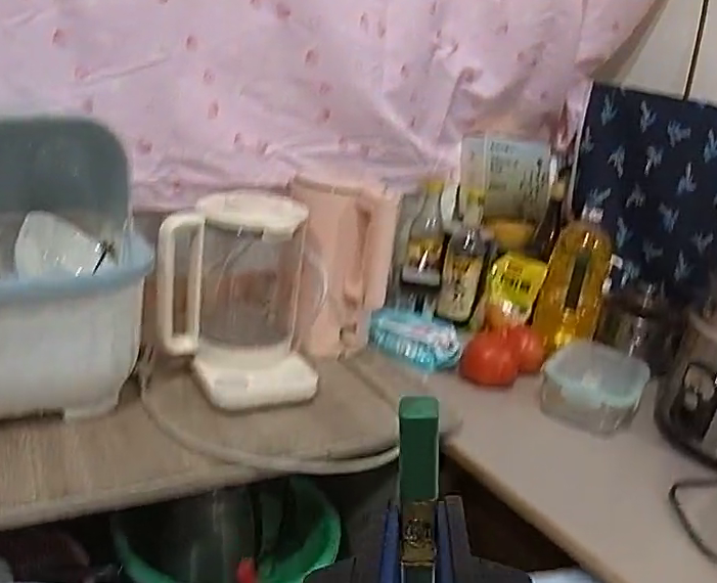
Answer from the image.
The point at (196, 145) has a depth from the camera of 86.4 centimeters.
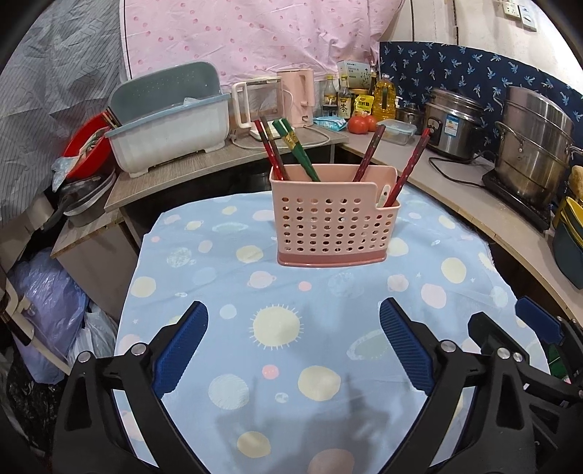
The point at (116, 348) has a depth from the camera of 21.8 centimeters.
